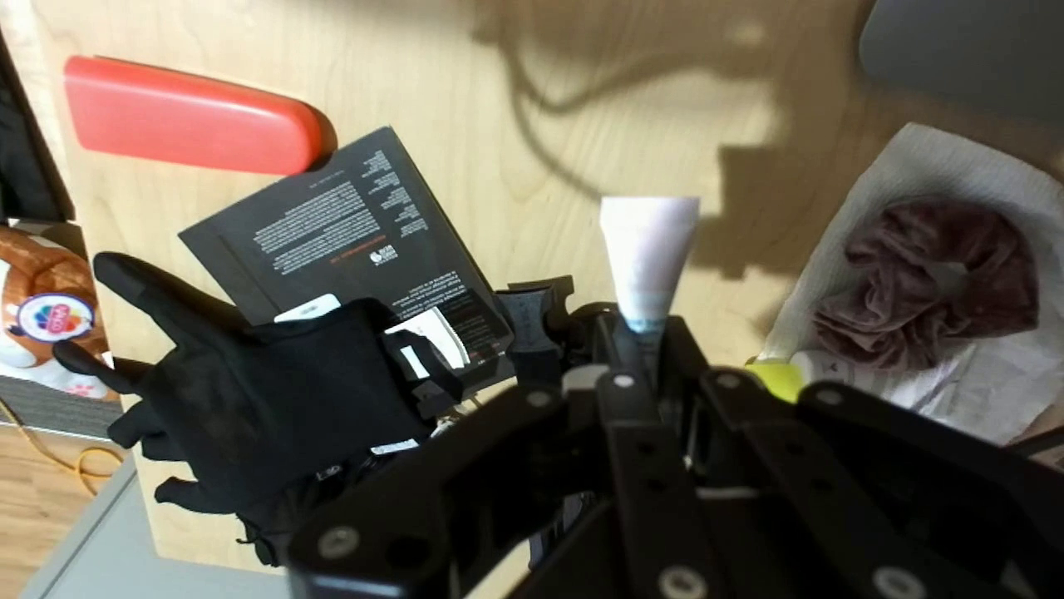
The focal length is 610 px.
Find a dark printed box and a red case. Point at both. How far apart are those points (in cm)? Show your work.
Dark printed box: at (357, 249), depth: about 31.9 cm
Red case: at (190, 117), depth: about 27.3 cm
Gap in the image plane: about 8.3 cm
Depth gap = 31.9 - 27.3 = 4.6 cm
Total distance = sqrt(gap in the image plane^2 + depth gap^2) = sqrt(8.3^2 + 4.6^2) = 9.5 cm
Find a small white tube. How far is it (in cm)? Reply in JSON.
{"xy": [647, 249], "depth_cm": 15.8}
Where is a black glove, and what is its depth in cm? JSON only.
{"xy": [307, 408], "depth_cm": 33.7}
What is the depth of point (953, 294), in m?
0.304
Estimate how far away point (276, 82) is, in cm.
28.0
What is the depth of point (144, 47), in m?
0.273
